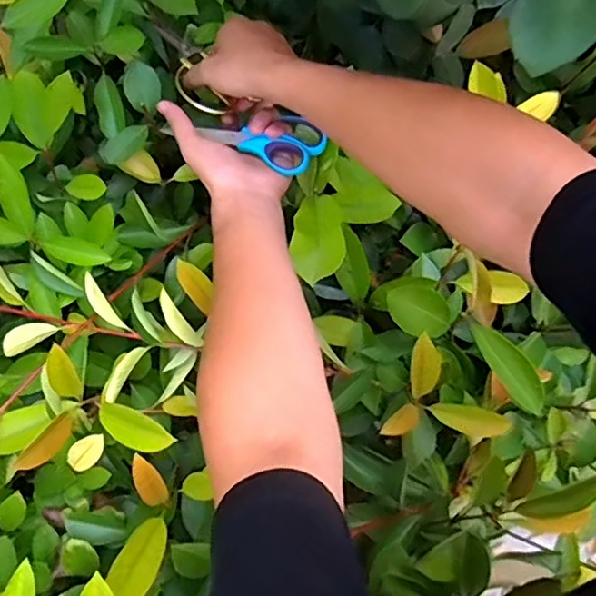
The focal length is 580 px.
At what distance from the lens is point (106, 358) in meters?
0.564

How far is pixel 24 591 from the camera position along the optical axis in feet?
1.384

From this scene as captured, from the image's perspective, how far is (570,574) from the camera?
57.3cm

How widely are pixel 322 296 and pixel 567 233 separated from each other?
36.6cm

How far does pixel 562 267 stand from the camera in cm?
31.6

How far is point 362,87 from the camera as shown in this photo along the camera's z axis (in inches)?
16.05

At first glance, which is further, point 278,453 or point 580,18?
point 278,453

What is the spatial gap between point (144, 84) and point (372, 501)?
1.436 ft

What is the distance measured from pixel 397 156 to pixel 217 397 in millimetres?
200

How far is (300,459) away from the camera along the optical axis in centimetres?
34.5

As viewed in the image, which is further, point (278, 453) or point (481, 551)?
point (481, 551)

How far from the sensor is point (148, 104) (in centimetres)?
54.2

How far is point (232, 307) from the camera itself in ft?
1.382

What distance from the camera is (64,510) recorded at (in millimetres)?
530

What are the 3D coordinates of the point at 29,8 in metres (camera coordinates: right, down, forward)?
(-0.229, -0.246, 0.451)

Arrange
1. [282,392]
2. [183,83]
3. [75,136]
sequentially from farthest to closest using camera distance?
[75,136] → [183,83] → [282,392]

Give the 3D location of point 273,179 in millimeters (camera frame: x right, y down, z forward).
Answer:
(-22, -110, 524)

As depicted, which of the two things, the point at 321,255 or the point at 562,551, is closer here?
the point at 321,255

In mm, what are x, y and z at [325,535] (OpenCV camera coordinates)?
(13, 117, 306)

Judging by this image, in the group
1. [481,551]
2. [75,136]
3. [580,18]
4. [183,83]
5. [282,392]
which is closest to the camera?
[580,18]

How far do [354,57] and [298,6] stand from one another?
4.33 inches

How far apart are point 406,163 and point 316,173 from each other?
0.174 metres

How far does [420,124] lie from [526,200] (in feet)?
0.283
